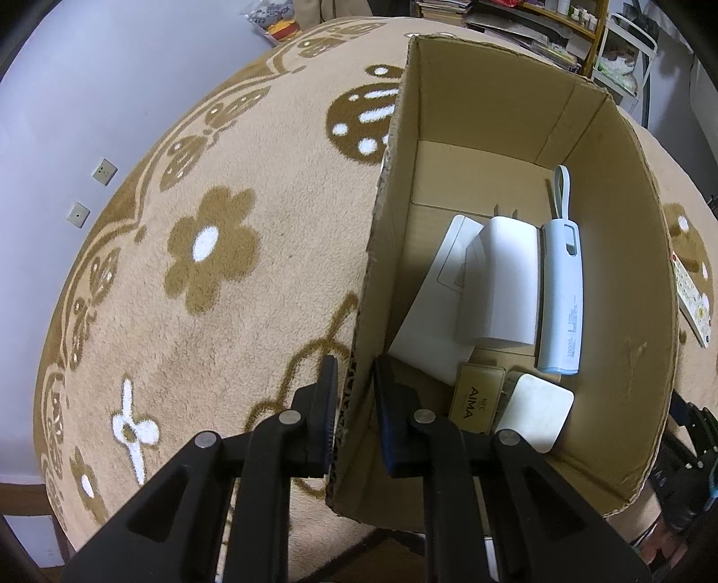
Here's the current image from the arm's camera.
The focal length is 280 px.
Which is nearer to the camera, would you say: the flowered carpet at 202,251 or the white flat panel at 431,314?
white flat panel
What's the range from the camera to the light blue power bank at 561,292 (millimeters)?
145
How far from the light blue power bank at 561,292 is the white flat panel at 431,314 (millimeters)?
92
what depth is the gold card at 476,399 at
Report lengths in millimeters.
149
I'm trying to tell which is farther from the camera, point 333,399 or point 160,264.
point 160,264
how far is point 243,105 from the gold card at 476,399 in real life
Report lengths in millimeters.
412
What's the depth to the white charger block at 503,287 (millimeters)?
114
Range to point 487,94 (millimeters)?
141
